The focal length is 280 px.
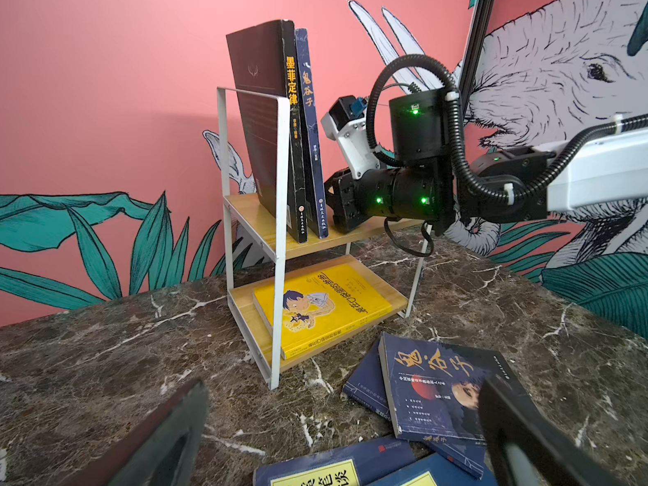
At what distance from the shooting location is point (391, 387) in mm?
386

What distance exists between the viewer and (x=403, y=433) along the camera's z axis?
337 millimetres

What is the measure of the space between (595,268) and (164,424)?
906 mm

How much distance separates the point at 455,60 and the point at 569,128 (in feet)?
1.177

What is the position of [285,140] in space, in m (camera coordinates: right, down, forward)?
(-0.036, -0.092, 0.264)

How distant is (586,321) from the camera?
57.8 centimetres

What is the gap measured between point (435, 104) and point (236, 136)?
43.0cm

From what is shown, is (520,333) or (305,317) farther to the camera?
(520,333)

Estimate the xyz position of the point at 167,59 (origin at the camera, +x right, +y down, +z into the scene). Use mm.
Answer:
(-257, -285, 465)

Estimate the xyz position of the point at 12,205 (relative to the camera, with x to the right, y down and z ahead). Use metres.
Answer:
(-0.462, -0.053, 0.439)

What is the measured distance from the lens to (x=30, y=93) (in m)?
0.404

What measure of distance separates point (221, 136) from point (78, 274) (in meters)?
0.353

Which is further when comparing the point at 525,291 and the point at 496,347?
the point at 525,291

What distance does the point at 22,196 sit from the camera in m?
0.441

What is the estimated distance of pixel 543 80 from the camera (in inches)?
26.08

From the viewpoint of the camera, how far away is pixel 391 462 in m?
0.329

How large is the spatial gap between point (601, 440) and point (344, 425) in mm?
356

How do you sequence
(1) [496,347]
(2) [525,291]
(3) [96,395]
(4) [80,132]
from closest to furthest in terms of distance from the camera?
(3) [96,395], (4) [80,132], (1) [496,347], (2) [525,291]

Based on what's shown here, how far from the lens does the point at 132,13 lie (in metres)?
0.423

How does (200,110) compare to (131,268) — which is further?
(131,268)

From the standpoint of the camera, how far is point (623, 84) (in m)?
0.543

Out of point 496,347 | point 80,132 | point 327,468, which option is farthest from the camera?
point 496,347

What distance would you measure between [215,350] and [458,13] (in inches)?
38.29
